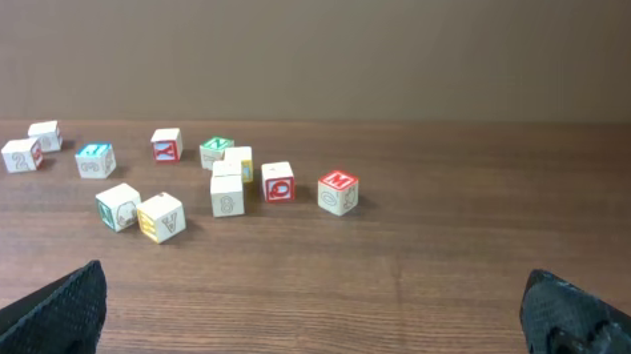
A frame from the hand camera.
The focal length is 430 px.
[request] Where in the image can you see a red cube?
[reply] column 338, row 192
